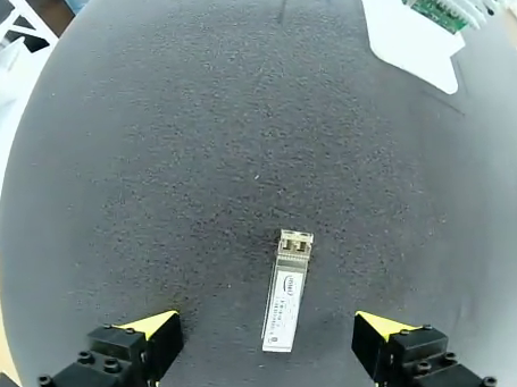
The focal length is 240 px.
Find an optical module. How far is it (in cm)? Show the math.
Location: (288, 292)
Edges: (270, 289), (303, 295)
Size in pixels = √((303 − 270)² + (295 − 289)²) = 34 px
Real size ≈ 1.5 cm
Distance from the camera = focal length × real size ÷ size in pixels = 240 × 1.5 ÷ 34 = 10.6 cm
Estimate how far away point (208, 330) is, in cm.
10.2
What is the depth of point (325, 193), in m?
0.110
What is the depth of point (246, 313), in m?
0.105
